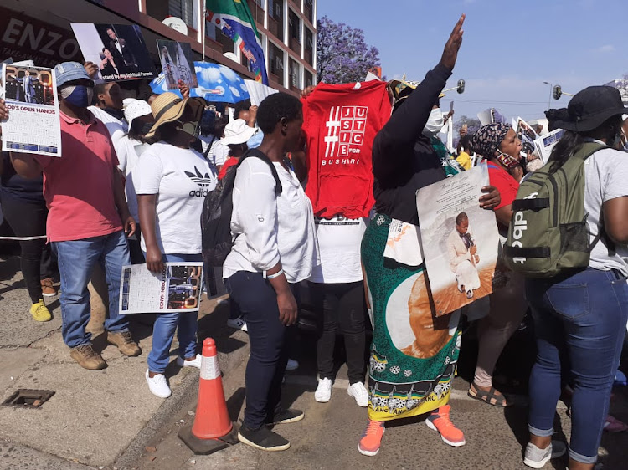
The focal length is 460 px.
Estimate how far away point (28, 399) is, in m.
2.992
